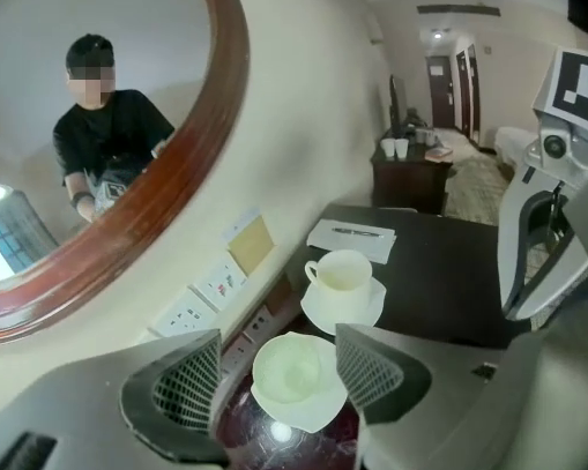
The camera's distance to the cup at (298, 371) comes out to 23.0 centimetres.
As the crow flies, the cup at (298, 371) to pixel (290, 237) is 31.1 centimetres.
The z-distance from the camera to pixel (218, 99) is 22.2 centimetres.
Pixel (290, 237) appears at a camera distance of 46.2 centimetres.
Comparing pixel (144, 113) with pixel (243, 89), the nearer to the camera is pixel (144, 113).
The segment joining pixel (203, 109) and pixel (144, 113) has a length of 8.6 centimetres.
